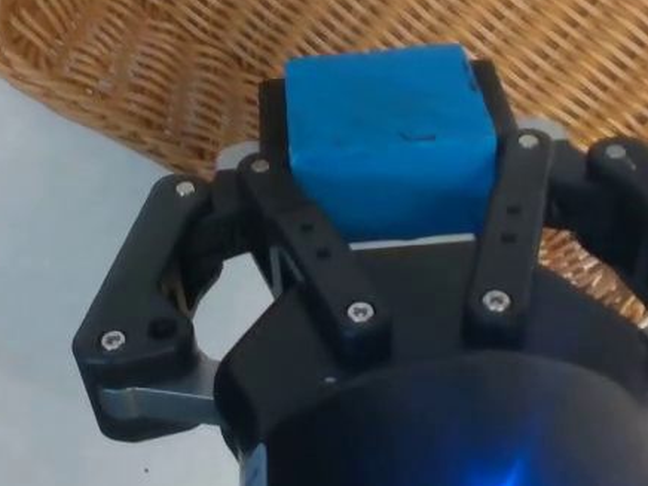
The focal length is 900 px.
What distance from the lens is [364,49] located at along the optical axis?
14.71 inches

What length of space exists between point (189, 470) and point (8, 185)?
240 mm

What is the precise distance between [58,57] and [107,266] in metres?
0.166

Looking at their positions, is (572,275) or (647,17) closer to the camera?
(647,17)

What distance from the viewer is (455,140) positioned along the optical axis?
18.0 centimetres

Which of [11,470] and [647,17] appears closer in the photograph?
[647,17]

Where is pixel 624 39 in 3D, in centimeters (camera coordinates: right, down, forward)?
(11.8, -8.0, 36.7)

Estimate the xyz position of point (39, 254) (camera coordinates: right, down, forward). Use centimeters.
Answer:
(-15.0, 0.6, 47.1)

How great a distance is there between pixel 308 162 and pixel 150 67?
0.628 feet

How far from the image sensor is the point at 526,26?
364 millimetres

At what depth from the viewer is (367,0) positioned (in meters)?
0.359

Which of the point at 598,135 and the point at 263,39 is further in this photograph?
the point at 598,135

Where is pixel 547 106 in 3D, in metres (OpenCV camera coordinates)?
(0.093, -0.057, 0.386)

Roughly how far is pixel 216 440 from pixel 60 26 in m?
0.313

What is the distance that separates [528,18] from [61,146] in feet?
0.717

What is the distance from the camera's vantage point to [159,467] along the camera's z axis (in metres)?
0.587

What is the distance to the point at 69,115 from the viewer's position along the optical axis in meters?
0.333

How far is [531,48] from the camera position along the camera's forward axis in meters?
0.371

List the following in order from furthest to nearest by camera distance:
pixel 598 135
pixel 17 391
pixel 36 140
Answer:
pixel 17 391
pixel 36 140
pixel 598 135

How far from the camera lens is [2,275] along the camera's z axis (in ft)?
1.579

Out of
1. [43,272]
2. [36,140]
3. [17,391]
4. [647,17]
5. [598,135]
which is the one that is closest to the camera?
[647,17]

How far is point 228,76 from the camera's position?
0.372 metres

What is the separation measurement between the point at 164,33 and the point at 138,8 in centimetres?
1.4
